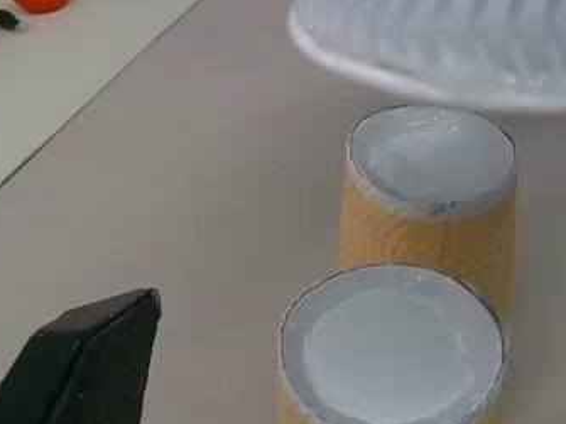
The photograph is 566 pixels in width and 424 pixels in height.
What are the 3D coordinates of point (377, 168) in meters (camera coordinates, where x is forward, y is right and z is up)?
(0.194, 0.028, 0.012)

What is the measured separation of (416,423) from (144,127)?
0.277 m

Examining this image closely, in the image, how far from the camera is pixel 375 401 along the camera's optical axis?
0.134 metres

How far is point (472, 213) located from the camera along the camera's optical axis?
182 millimetres

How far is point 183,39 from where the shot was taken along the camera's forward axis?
0.447 meters

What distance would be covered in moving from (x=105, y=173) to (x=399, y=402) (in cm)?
24.4

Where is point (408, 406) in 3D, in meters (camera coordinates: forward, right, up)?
(0.133, 0.026, -0.040)

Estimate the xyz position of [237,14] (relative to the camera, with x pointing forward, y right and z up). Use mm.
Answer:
(469, -30, 134)

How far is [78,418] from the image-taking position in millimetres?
70

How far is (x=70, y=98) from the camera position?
15.84 inches

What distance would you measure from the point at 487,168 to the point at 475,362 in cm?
7.0

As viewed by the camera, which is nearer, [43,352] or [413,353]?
[43,352]

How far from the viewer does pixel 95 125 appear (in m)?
0.378

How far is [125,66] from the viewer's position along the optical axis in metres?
0.427

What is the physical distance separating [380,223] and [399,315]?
0.137 feet

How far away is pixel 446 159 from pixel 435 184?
12 mm

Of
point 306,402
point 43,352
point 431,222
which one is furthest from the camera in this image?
point 431,222

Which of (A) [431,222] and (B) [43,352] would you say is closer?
(B) [43,352]

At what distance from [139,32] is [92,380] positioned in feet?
1.364

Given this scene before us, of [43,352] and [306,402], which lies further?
[306,402]

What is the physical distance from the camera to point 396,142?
0.202 metres

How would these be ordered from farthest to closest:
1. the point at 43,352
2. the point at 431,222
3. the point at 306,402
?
the point at 431,222, the point at 306,402, the point at 43,352

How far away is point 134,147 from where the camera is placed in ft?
1.172
